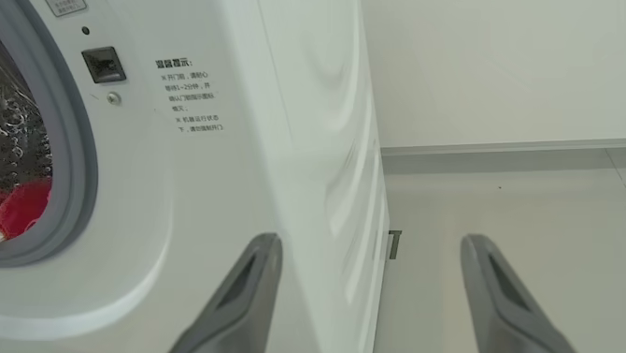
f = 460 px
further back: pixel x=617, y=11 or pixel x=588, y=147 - Pixel x=588, y=147.
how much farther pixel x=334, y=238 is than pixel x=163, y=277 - 8.1 centimeters.
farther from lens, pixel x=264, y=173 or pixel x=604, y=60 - Pixel x=604, y=60.
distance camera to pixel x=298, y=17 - 37.8 centimeters.
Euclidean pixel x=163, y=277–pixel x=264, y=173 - 13.4 centimeters.
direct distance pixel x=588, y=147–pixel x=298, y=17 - 75.7 centimeters.
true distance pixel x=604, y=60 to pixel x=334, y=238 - 67.6 centimeters.
